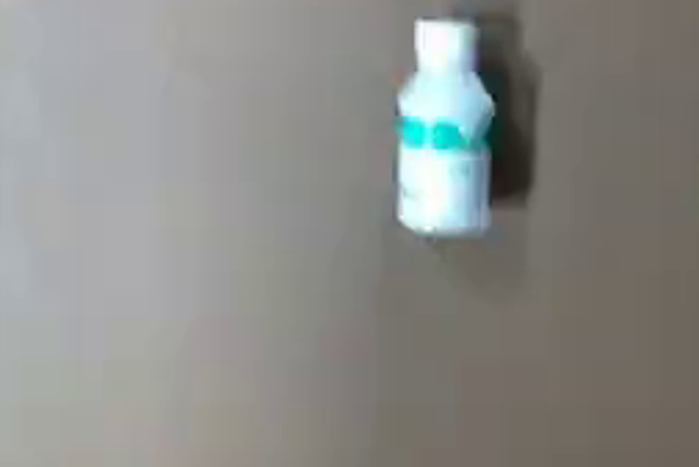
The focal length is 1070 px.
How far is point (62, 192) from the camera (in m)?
0.560
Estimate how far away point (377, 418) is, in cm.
57.3
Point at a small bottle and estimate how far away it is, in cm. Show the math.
Location: (443, 103)
Edges: (446, 20), (446, 236)
Size in the image = 236 - 20 = 216 px
Real size ≈ 10.2 cm
Depth = focal length × real size / size in the image = 1070 × 10.2 / 216 = 50.5 cm
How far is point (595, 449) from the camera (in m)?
0.570
